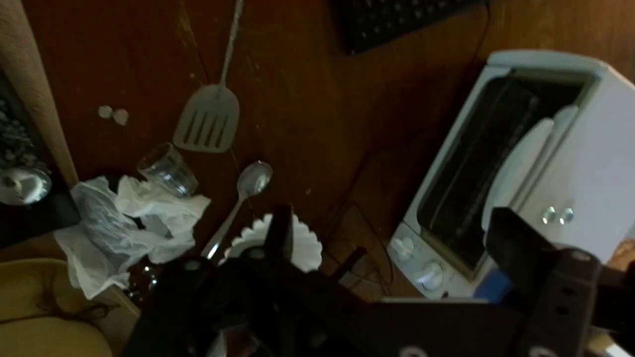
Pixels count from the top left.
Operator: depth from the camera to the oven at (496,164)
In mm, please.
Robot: 493 mm
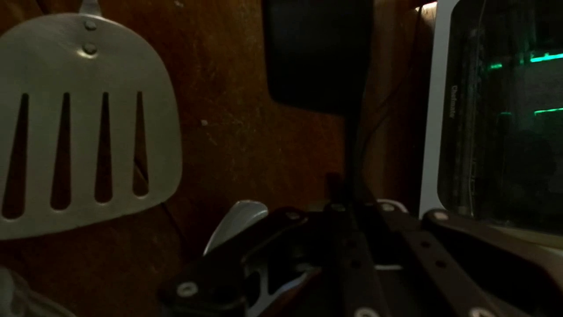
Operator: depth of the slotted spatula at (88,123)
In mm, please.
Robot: 126 mm
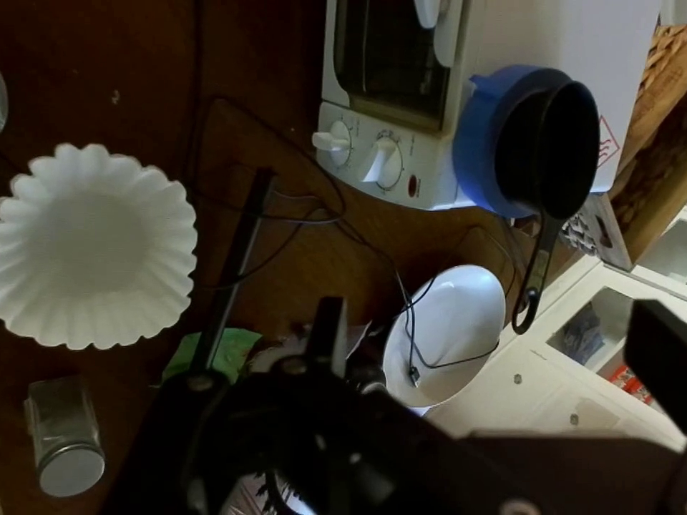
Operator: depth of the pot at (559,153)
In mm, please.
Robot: 379 mm
